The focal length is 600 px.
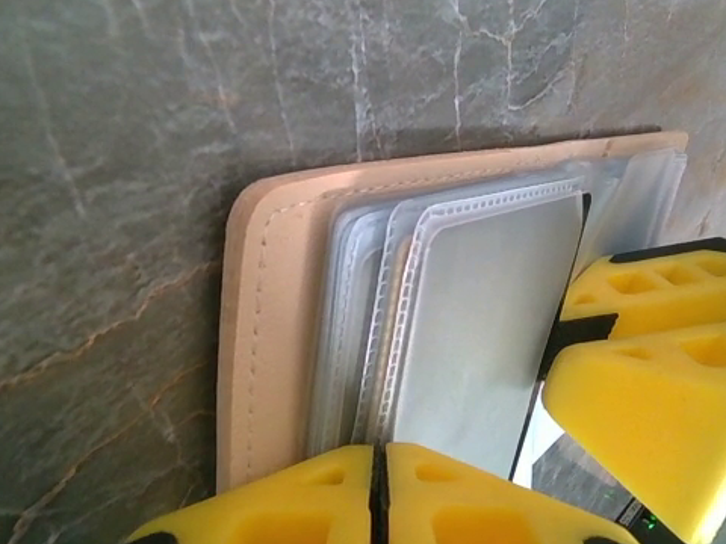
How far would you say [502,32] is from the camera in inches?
3.69

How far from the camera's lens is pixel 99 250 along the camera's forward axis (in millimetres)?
59

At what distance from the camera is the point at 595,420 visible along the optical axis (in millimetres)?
118

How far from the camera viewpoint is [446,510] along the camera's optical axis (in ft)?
0.234

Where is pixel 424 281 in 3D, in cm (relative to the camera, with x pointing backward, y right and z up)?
(-9.2, 0.9, -0.1)

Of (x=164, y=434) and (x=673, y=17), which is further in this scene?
(x=673, y=17)

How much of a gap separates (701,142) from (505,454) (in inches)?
5.40

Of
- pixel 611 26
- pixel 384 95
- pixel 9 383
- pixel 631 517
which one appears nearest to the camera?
pixel 9 383

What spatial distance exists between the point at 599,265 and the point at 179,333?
115mm

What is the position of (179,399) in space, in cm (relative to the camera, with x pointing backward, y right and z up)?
(-7.5, -2.3, -1.6)

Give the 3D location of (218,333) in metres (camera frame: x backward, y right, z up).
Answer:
(-0.075, -0.018, -0.008)

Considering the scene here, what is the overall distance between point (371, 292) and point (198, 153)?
32mm

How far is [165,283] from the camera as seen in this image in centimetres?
6.6

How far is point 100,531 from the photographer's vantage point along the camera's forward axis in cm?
7.4

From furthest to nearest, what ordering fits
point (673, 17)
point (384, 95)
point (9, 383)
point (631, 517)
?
point (631, 517) → point (673, 17) → point (384, 95) → point (9, 383)

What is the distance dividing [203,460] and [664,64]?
0.146 meters

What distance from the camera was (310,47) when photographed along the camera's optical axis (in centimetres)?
6.8

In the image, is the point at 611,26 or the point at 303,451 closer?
the point at 303,451

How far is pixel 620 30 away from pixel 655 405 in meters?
0.078

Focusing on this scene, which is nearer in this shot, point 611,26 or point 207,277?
point 207,277

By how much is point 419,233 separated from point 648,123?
106 mm

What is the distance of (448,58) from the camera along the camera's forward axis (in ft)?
0.283

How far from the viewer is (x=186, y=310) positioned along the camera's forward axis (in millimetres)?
70
